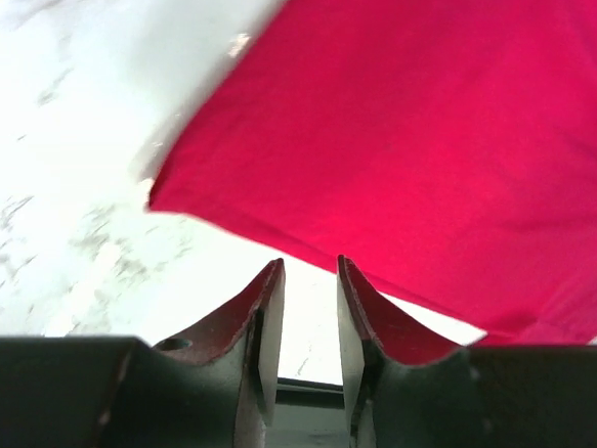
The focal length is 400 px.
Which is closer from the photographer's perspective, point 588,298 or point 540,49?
point 540,49

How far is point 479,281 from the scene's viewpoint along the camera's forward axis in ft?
1.139

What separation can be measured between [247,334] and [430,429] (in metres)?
0.045

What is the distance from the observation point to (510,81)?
0.219m

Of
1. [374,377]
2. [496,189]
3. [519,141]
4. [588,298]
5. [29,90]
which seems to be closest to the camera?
[374,377]

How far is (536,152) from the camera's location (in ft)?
0.860

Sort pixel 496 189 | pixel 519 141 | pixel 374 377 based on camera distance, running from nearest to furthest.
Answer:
pixel 374 377, pixel 519 141, pixel 496 189

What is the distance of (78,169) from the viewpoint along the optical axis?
0.574 ft

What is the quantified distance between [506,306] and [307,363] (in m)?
0.210

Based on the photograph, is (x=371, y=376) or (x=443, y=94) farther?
(x=443, y=94)

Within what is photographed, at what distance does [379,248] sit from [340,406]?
220 millimetres

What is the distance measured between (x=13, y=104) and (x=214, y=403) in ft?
0.506

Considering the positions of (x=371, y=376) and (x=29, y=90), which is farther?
(x=29, y=90)

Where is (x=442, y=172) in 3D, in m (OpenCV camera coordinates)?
(0.090, -0.032, 0.247)

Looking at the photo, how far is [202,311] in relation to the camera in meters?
0.256

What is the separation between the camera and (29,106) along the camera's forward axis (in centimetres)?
15.4

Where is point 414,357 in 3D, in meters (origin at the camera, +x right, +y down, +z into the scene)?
(0.020, 0.023, 0.067)

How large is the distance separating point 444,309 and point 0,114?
0.339 metres

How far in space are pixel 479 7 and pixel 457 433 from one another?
20.5 cm

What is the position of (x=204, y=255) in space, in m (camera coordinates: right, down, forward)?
(-0.053, 0.018, 0.228)

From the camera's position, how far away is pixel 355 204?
240mm

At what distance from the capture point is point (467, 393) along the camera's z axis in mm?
35

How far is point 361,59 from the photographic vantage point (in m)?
0.183
